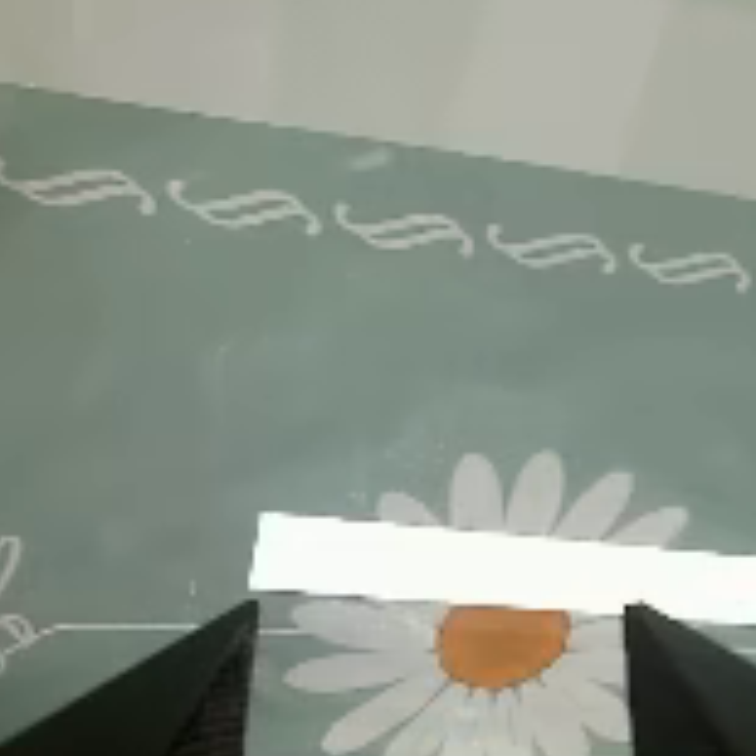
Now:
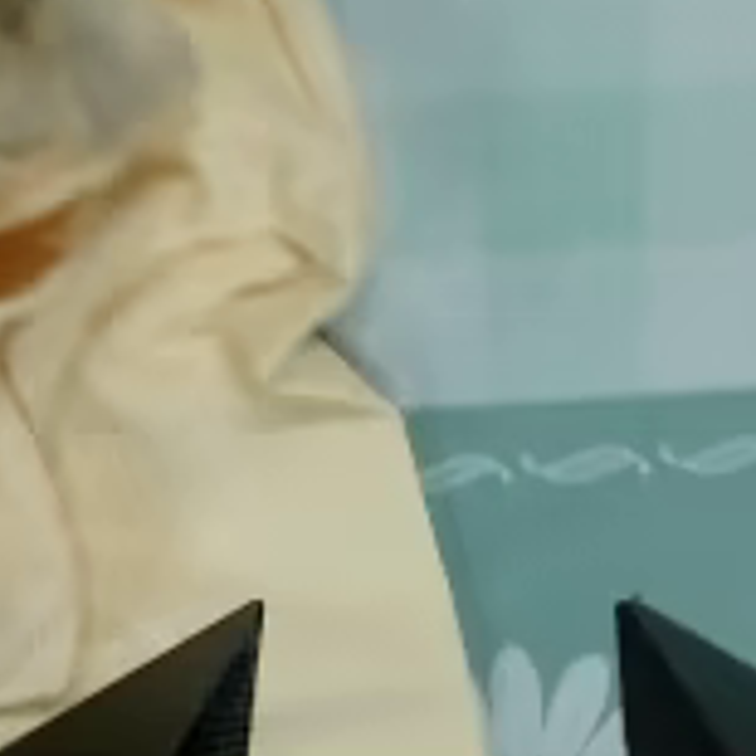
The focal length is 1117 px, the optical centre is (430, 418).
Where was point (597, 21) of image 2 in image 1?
out of view
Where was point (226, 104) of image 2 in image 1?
out of view
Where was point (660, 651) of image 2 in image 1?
on the gripper
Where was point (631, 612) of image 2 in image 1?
on the gripper
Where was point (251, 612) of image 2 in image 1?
on the gripper
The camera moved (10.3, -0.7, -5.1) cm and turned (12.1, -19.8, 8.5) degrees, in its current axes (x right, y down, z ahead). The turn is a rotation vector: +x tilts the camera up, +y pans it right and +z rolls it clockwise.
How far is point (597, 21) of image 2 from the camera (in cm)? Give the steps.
Match in image 1: out of view, so can't triangulate
Depth: about 27.6 cm
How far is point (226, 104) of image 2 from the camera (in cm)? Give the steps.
Match in image 1: out of view, so can't triangulate
Depth: about 28.3 cm
